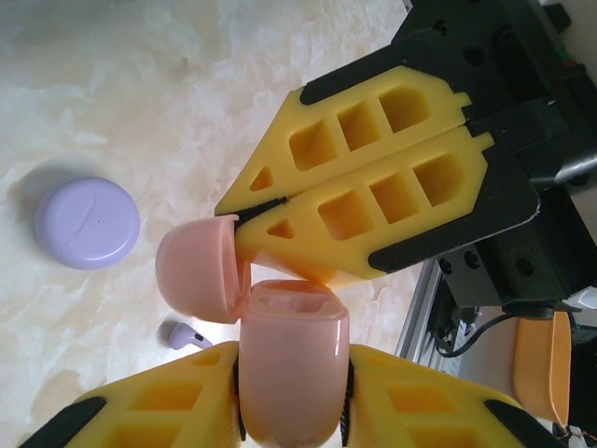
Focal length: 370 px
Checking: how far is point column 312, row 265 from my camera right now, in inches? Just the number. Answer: 3.5
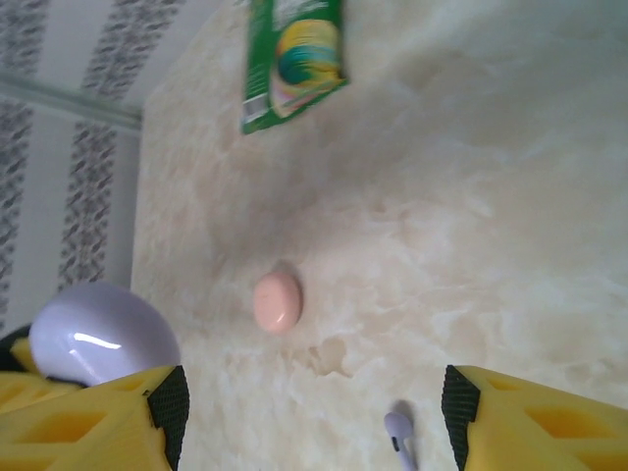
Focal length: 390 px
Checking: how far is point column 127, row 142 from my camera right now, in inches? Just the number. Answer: 29.9
